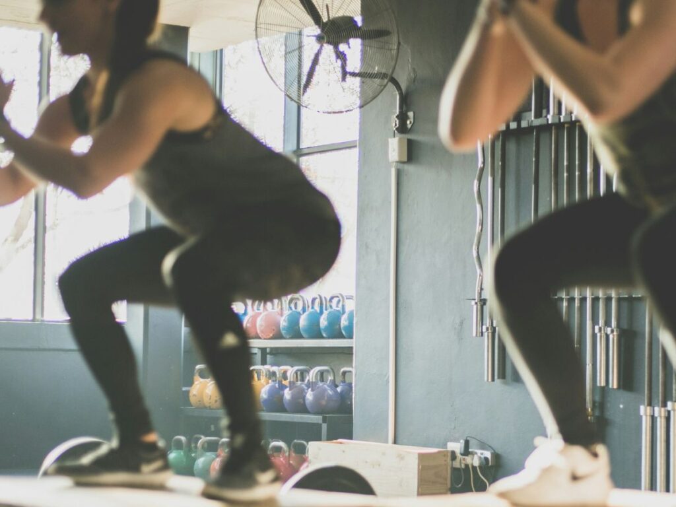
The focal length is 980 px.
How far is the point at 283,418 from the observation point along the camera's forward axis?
643 cm

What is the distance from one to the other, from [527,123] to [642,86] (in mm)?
3392

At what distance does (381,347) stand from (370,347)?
88mm

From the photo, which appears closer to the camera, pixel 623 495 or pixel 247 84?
pixel 623 495

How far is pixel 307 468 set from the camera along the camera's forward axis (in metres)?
2.95

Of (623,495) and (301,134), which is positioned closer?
(623,495)

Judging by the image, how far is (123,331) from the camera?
6.62ft

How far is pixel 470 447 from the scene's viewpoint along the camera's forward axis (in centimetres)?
496

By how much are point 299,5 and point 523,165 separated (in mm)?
2040

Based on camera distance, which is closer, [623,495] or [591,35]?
[591,35]

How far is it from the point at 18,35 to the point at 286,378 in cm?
337

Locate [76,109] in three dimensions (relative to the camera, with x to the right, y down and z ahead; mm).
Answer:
(-543, -299, 2035)

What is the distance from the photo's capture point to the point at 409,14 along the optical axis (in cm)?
545

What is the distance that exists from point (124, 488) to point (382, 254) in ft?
12.1

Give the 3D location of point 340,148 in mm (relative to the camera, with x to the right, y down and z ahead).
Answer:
(22, -775, 7215)

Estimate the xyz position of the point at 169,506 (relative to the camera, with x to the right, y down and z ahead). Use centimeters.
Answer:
(-29, 44, 171)

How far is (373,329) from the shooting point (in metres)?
5.55

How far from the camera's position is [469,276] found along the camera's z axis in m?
5.02

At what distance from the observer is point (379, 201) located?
5.57 metres

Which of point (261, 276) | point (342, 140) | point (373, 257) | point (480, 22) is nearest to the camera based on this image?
point (480, 22)

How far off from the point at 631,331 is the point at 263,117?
13.8ft

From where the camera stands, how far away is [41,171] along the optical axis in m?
1.72

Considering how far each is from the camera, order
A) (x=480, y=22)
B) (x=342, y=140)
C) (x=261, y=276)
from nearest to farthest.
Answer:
(x=480, y=22) < (x=261, y=276) < (x=342, y=140)
